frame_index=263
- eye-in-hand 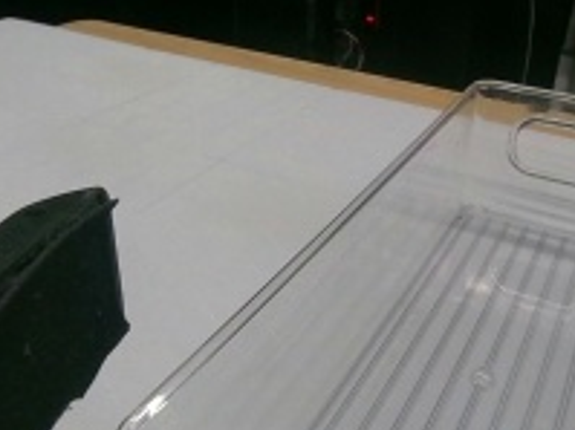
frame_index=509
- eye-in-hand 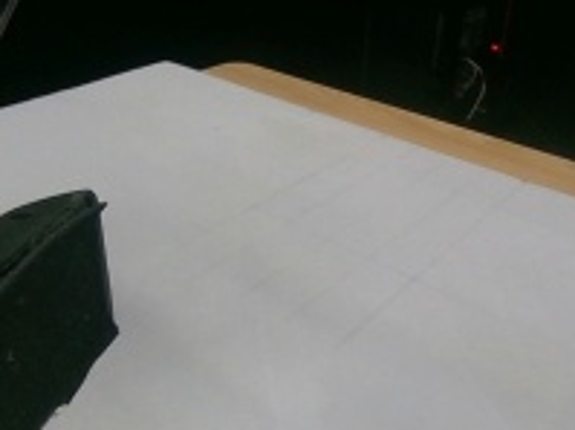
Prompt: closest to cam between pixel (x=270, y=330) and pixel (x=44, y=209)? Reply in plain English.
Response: I'd say pixel (x=44, y=209).

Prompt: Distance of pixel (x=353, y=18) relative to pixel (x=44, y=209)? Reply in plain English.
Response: I'd say 1.552 m.

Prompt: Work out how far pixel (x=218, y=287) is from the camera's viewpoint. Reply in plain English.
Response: Looks like 0.337 m.

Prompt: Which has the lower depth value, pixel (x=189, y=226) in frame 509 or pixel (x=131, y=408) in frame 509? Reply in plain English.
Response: Pixel (x=131, y=408) in frame 509.

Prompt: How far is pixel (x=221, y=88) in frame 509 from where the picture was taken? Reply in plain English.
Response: About 0.602 m.

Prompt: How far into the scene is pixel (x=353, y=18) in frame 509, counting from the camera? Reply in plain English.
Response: Roughly 1.545 m.

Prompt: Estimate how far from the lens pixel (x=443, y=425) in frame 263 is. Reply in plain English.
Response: The camera is 0.218 m from pixel (x=443, y=425) in frame 263.

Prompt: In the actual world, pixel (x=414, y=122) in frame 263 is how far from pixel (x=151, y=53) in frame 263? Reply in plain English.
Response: Around 0.273 m, point to point.

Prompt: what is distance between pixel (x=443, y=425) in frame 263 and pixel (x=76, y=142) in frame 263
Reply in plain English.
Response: It's about 0.308 m.

